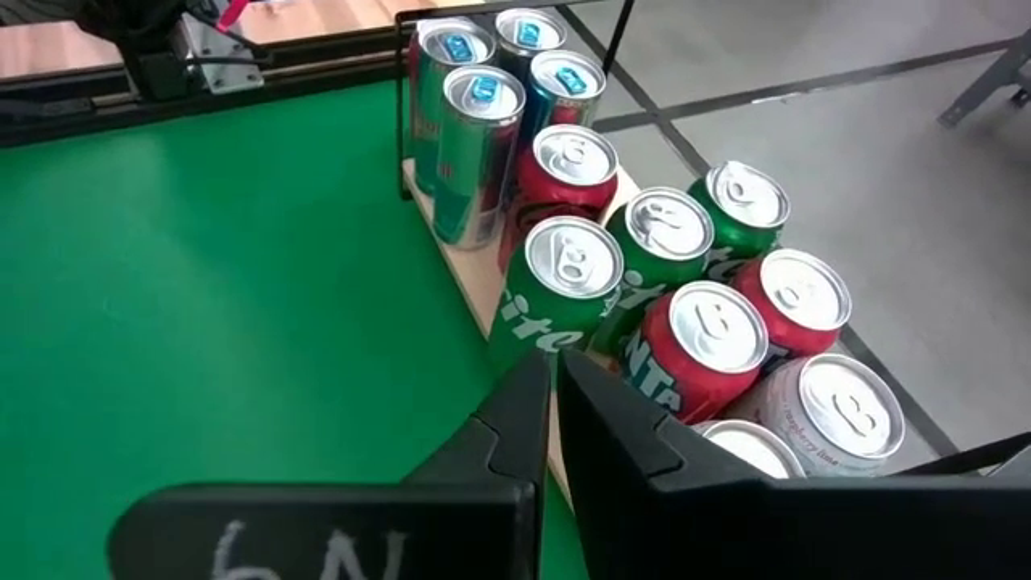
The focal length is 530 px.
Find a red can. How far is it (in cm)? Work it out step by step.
Position in the image: (567, 182)
Edges: (514, 192), (602, 213)
Apparent span = sqrt((602 - 514)**2 + (213 - 192)**2) = 90 px
Physical span ~ 5.8 cm
Depth = focal length * physical span / apparent span = 530 * 5.8 / 90 = 34.2 cm
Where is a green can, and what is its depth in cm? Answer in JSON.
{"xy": [661, 226], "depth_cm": 29.9}
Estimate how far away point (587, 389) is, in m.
0.085
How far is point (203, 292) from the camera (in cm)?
41.3
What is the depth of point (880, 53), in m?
2.532
